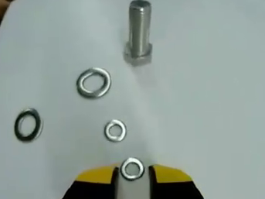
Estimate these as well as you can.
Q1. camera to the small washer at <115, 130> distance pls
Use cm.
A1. 13.9cm

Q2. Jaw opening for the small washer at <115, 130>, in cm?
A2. 1.9cm

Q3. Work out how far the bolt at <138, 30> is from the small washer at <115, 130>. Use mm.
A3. 91mm

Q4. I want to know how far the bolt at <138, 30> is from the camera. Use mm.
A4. 140mm

